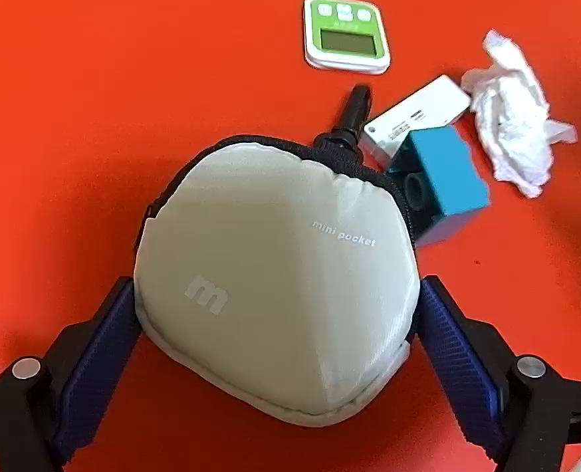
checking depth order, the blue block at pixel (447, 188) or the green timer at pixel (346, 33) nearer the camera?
the blue block
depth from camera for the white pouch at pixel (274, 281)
11.2 centimetres
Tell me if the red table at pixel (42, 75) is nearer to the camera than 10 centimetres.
no
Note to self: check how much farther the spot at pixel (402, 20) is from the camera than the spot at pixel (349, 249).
7.6 centimetres
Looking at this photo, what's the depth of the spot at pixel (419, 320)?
11.5 centimetres
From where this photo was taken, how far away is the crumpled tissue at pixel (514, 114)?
14.8 centimetres
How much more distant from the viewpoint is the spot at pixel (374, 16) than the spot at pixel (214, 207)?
6.2 centimetres
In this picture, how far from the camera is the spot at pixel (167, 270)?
11.0 centimetres
